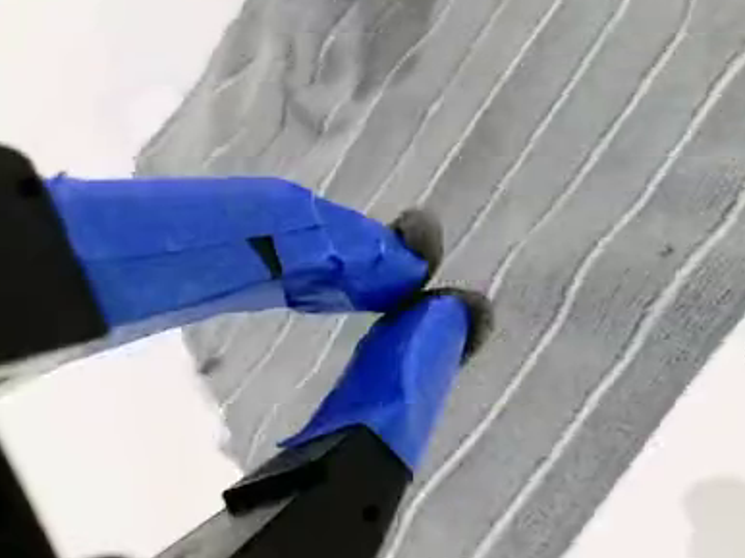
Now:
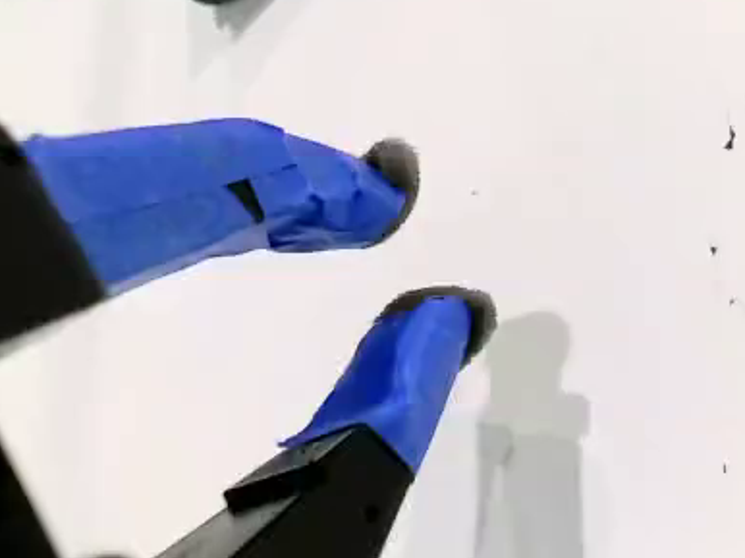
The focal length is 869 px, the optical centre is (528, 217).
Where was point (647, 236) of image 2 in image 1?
[699, 411]
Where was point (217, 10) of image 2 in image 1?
hidden
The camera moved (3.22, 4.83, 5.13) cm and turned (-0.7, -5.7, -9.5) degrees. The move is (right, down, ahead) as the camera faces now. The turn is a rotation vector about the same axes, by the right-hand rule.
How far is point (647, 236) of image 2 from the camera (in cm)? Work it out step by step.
Match in image 1: (699, 411)
Lens distortion: small
With the camera's turn undone = (699, 411) rotated by (0.7, 5.7, 9.5) degrees = (755, 438)
Parallax in y = 438 − 236 = 202 px
Pixels from centre = 438 − 217 = 221 px
Depth = (focal length × move down − pixels from centre × move ahead) / parallax = (869 × 4.83 − 221 × 5.13) / 202 = (4197.27 − 1133.73) / 202 = 3063.54 / 202 = 15.2 cm
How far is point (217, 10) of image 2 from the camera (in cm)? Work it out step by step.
Match in image 1: hidden, so can't triangulate
Estimated depth ≈ 29.1 cm
